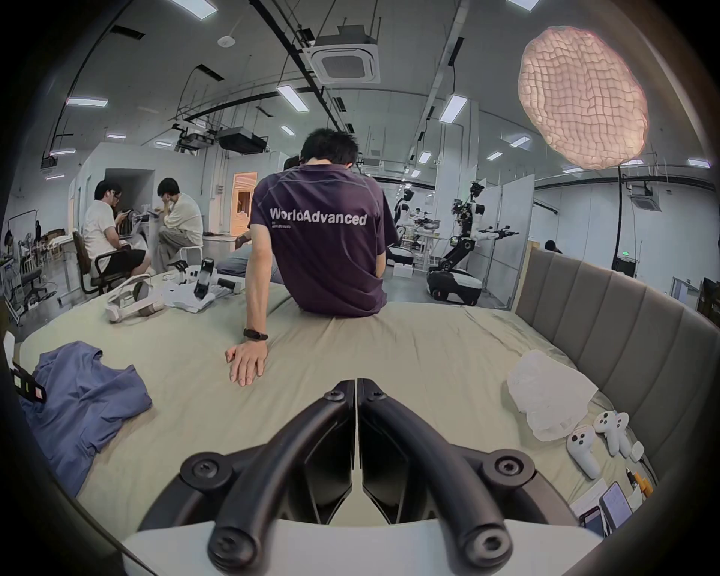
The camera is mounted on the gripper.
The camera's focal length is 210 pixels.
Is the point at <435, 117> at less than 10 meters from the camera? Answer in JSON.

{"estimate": true}

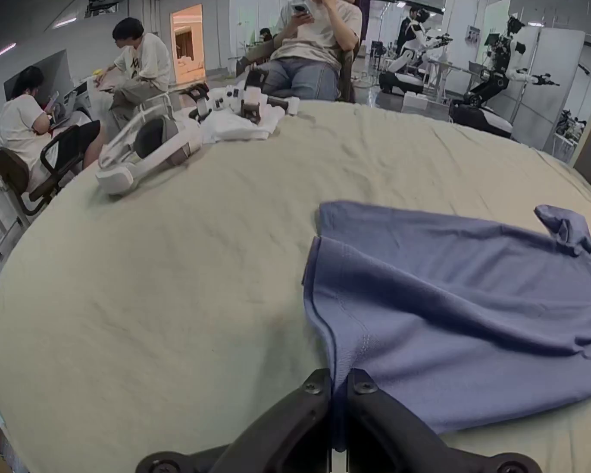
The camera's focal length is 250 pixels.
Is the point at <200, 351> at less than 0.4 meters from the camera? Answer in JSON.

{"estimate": true}

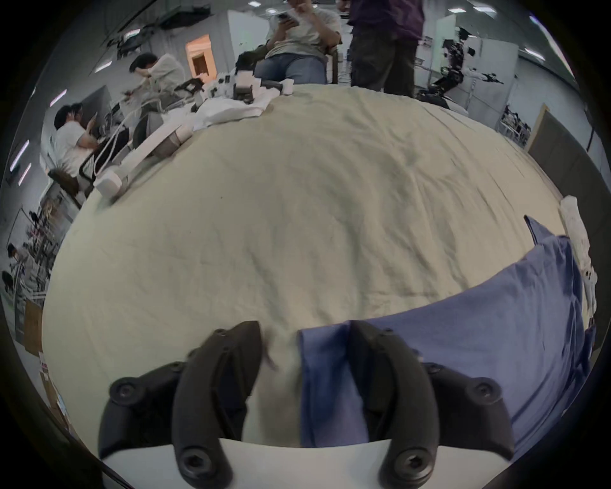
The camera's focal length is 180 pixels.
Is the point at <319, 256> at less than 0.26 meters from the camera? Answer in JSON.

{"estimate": true}

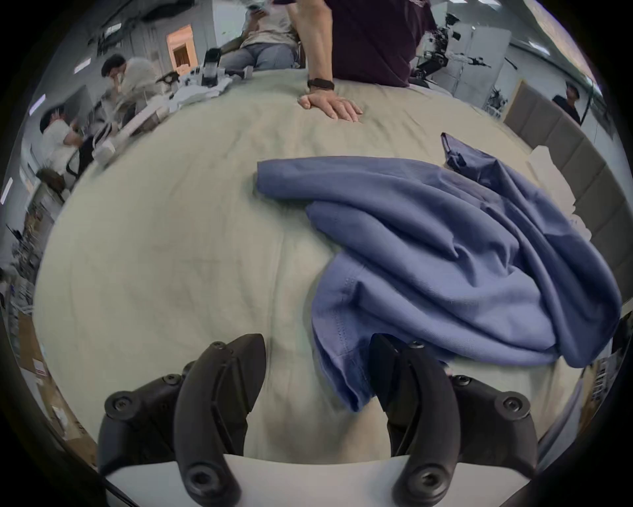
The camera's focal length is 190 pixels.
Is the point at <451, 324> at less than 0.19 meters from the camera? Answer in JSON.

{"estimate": true}

